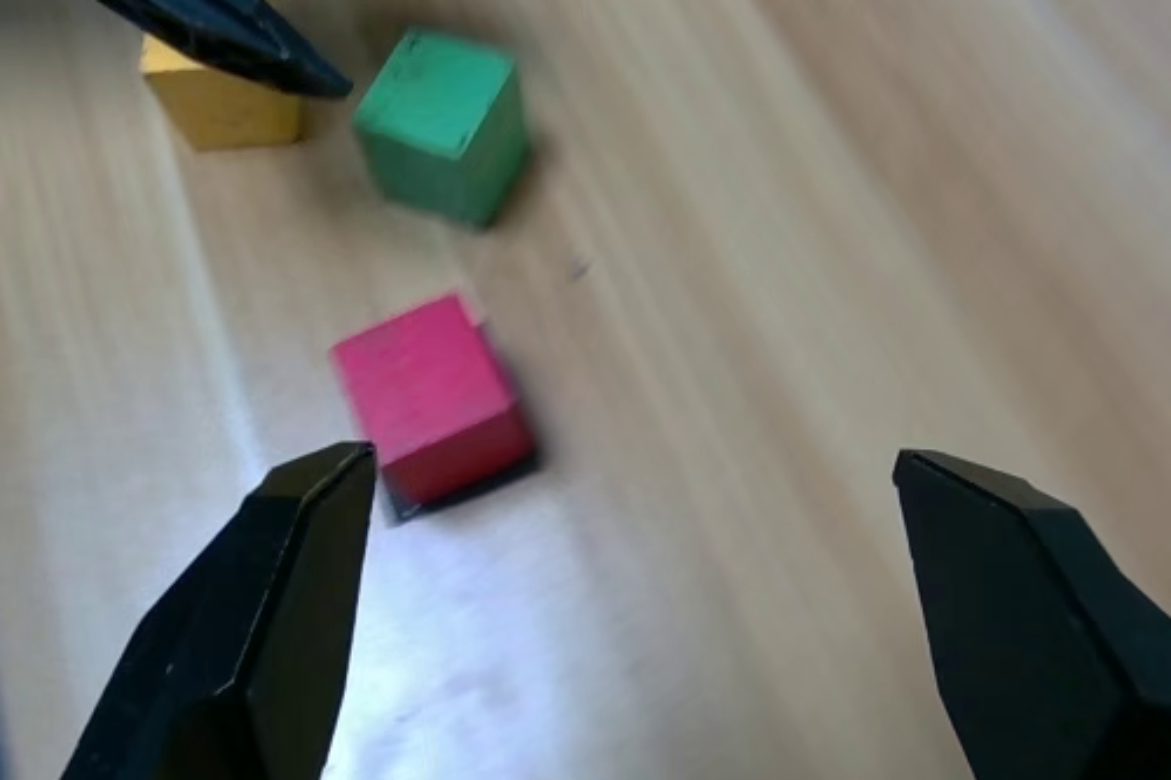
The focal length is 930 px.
Prompt: In standard image pixel coordinates, would the check x(the green block at x=439, y=122) > x(the yellow block at x=221, y=111) pass?
Response: yes

Prompt: If this photo were printed on clear film and viewed from the back, would the yellow block at x=221, y=111 be on the left or right of the red block at x=427, y=387?
Response: right

